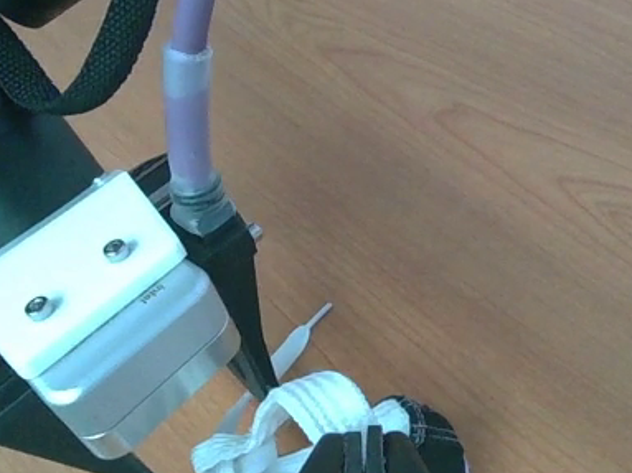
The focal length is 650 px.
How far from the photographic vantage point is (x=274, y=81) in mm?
463

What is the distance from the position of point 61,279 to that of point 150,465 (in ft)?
0.680

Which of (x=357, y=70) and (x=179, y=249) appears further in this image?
(x=357, y=70)

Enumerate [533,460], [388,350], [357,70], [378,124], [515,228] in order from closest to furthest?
1. [533,460]
2. [388,350]
3. [515,228]
4. [378,124]
5. [357,70]

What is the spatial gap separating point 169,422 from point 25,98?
0.202 meters

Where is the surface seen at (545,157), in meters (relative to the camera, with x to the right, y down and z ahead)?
(0.140, -0.048, 0.387)

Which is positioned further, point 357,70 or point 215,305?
point 357,70

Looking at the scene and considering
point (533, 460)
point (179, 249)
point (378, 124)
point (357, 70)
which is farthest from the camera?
point (357, 70)

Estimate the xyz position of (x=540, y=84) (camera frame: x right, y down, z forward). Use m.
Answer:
(0.149, -0.101, 0.421)

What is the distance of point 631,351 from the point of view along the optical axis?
312mm

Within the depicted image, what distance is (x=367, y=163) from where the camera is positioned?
0.408 metres

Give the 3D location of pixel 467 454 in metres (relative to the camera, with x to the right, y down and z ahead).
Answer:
(0.072, 0.103, 0.300)

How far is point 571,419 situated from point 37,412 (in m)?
0.233

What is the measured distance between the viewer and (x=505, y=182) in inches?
15.05

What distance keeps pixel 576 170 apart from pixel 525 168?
0.030 m

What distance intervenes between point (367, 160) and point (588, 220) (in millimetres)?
138

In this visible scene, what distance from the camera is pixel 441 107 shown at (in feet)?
1.392

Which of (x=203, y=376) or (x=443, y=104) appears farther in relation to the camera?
(x=443, y=104)

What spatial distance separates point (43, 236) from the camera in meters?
0.159

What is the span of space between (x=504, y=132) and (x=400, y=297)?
5.27 inches

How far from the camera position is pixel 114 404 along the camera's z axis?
0.139m

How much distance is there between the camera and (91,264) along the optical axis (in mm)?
148

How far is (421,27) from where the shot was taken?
47.1 centimetres
